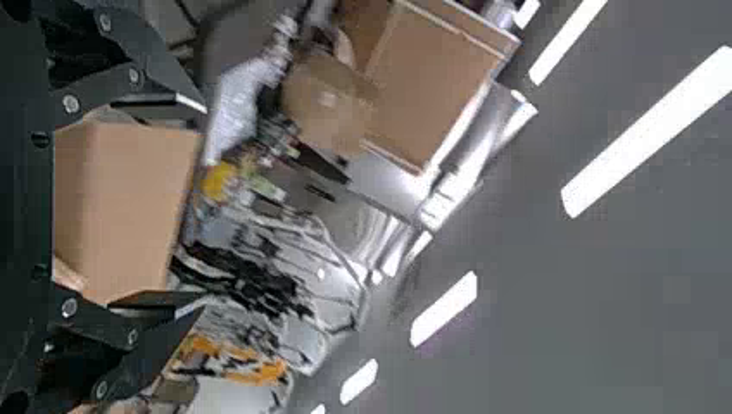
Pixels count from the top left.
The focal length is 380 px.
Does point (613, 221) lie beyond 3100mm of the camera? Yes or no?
No.
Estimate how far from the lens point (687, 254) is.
Point (687, 254) appears at a camera distance of 180cm.
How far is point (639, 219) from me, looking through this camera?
Point (639, 219) lies at roughly 217cm from the camera.
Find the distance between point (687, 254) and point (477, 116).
In the real scene, point (687, 254) and point (477, 116) are separated by 240cm, point to point.
